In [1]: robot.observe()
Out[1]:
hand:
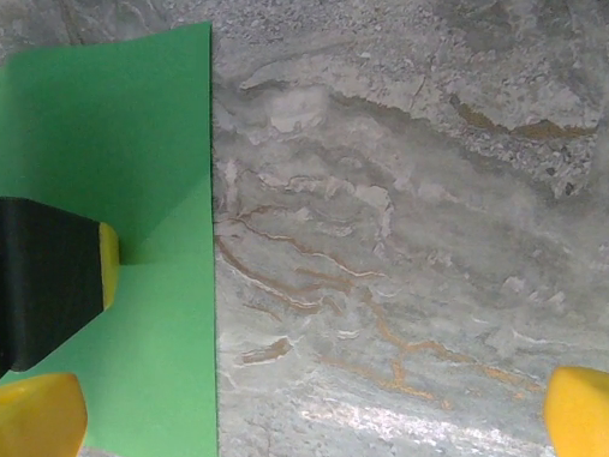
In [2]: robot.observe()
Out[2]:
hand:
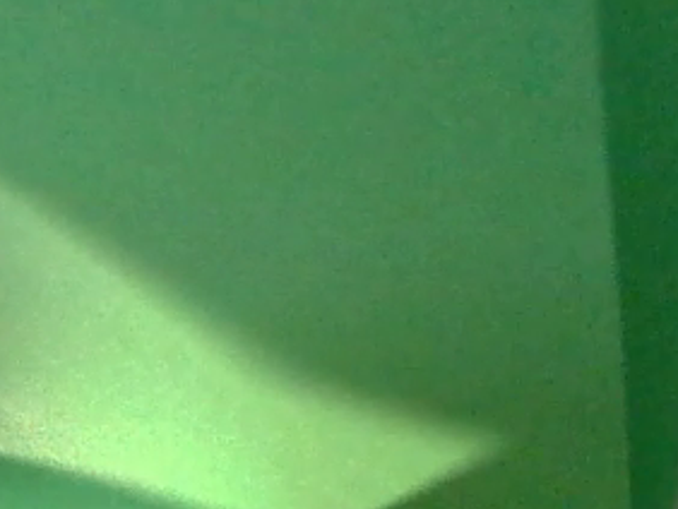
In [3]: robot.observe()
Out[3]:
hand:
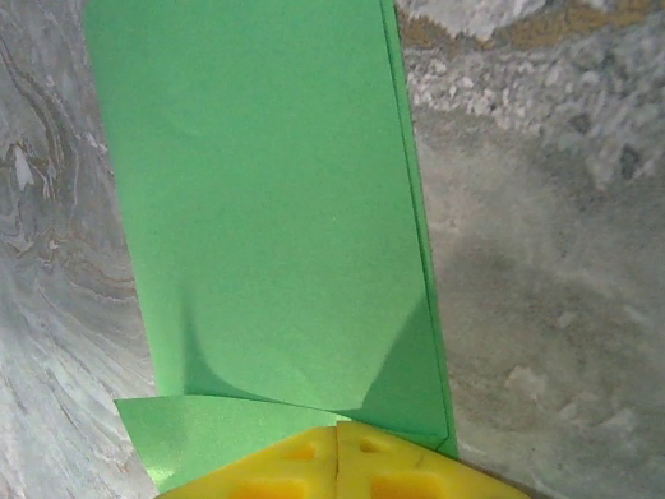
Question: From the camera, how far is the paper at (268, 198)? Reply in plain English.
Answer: The depth of the paper at (268, 198) is 9.7 cm.

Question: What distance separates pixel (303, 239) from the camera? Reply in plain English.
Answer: Pixel (303, 239) is at a depth of 9.2 cm.

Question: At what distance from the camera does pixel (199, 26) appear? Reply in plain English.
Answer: Pixel (199, 26) lies at roughly 10.3 cm from the camera.

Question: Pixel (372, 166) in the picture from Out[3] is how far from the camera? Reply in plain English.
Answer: Measured from the camera, pixel (372, 166) in the picture from Out[3] is 7.8 cm away.

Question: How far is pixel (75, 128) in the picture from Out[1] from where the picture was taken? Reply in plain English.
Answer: Pixel (75, 128) in the picture from Out[1] lies at roughly 23.2 cm from the camera.

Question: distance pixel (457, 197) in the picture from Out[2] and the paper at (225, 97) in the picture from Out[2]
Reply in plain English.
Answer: In the real scene, pixel (457, 197) in the picture from Out[2] and the paper at (225, 97) in the picture from Out[2] are separated by 2.3 cm, point to point.

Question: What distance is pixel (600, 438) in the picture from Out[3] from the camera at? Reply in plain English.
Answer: Relative to the camera, pixel (600, 438) in the picture from Out[3] sits at a depth of 6.1 cm.

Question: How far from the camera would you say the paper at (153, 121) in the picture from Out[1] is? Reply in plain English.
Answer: The depth of the paper at (153, 121) in the picture from Out[1] is 20.5 cm.

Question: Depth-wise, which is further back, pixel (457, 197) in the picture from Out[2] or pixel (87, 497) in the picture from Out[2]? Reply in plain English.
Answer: Depth comparison of pixel (457, 197) in the picture from Out[2] and pixel (87, 497) in the picture from Out[2]: the farther is pixel (87, 497) in the picture from Out[2].

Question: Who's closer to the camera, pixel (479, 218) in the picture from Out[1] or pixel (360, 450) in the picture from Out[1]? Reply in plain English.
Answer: Of pixel (360, 450) in the picture from Out[1] and pixel (479, 218) in the picture from Out[1], the one nearer the lens is pixel (479, 218) in the picture from Out[1].

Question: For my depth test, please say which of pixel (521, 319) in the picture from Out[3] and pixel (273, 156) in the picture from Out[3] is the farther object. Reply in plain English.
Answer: Of pixel (521, 319) in the picture from Out[3] and pixel (273, 156) in the picture from Out[3], the one farther from the camera is pixel (273, 156) in the picture from Out[3].

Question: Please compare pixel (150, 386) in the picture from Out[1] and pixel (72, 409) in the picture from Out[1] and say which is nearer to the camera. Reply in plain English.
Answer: In the comparison between pixel (150, 386) in the picture from Out[1] and pixel (72, 409) in the picture from Out[1], the closer to the camera is pixel (72, 409) in the picture from Out[1].

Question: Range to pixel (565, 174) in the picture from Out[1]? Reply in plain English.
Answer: From the lens, pixel (565, 174) in the picture from Out[1] is about 12.7 cm away.

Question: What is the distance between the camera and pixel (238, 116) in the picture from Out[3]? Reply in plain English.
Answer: Looking through the camera, pixel (238, 116) in the picture from Out[3] is about 9.9 cm away.

